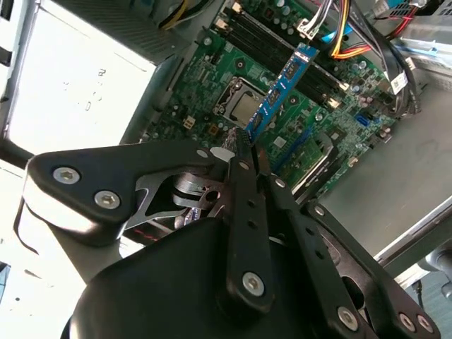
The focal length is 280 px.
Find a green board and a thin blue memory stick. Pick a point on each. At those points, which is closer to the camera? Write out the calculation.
Green board: at (187, 116), depth ~ 34.6 cm
Thin blue memory stick: at (304, 56), depth ~ 14.5 cm
Depths: 14.5 < 34.6
Answer: thin blue memory stick
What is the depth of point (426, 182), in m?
0.265
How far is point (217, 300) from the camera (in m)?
0.065
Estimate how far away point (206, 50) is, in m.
0.309
